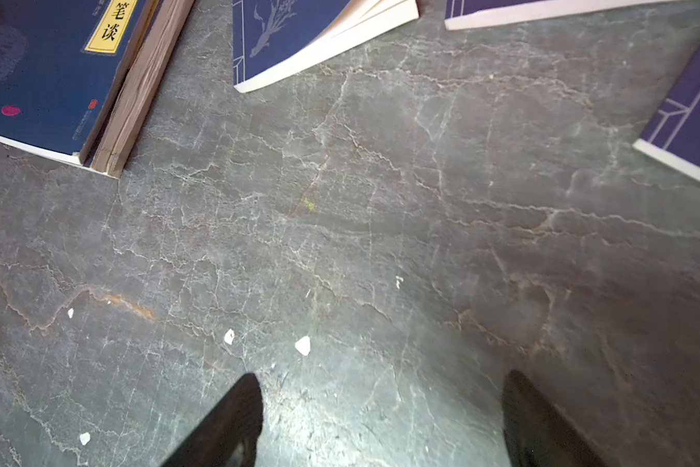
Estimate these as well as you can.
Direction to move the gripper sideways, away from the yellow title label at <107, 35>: right.
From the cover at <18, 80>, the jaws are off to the right as seen in the photo.
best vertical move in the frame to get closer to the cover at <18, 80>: up
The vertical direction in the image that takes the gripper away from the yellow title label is down.
